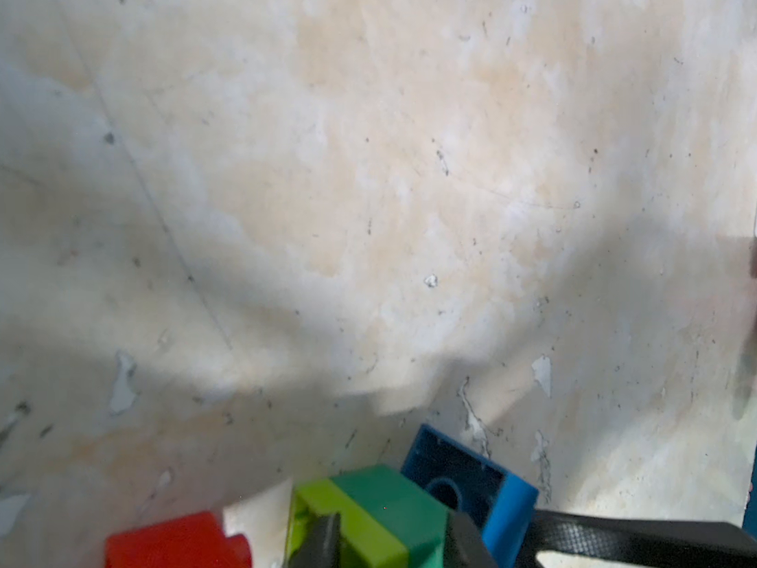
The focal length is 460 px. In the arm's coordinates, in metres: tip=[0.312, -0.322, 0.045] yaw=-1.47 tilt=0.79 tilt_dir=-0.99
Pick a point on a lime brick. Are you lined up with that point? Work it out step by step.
Lime brick: at (370, 540)
Spot straight below the gripper: (397, 537)
Error right in the image ≈ -0.005 m
Error up in the image ≈ 0.001 m
Image right, in the arm's axes = (cos(yaw), sin(yaw)) = (cos(-1.47), sin(-1.47)) = (0.101, -0.995)
Image up, in the arm's axes = (-sin(yaw), cos(yaw)) = (0.995, 0.101)
Move = error right × image right + error up × image up = -0.005 × (0.101, -0.995) + 0.001 × (0.995, 0.101) = (0.000, 0.005) m
Target = tip + move = (0.312, -0.322) + (0.000, 0.005) = (0.312, -0.317) m
Distance to move = √(0.000² + 0.005²) = 0.005 m
Lined up (within 0.02 m)? 0.005 < 0.02, so yes
